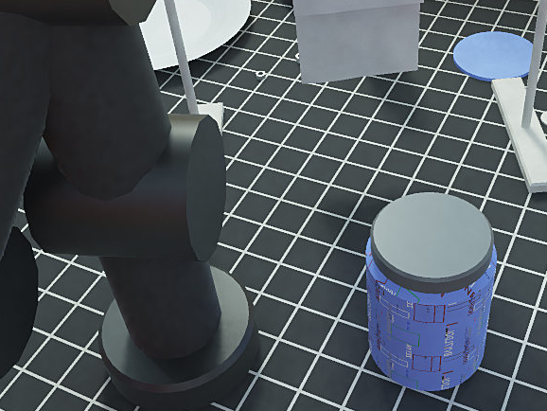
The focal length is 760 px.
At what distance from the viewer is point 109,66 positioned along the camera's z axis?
0.370 m

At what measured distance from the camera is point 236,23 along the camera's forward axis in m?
0.901

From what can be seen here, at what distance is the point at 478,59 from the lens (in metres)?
0.819

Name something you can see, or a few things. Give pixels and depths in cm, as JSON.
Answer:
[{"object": "jar", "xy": [429, 290], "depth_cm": 46.9}, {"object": "coaster", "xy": [493, 56], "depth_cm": 82.0}]

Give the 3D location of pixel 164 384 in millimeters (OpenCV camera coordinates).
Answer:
(-76, 125, 537)

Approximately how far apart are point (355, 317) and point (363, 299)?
19 millimetres

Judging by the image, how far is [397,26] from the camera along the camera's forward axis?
0.658 metres

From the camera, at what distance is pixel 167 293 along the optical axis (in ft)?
1.648

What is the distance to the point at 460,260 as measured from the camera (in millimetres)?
470

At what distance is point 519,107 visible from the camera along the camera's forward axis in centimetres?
74.2

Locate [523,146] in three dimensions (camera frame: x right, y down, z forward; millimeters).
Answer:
(233, -55, 702)

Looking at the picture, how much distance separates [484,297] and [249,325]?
174 mm

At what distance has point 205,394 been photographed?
0.548 m
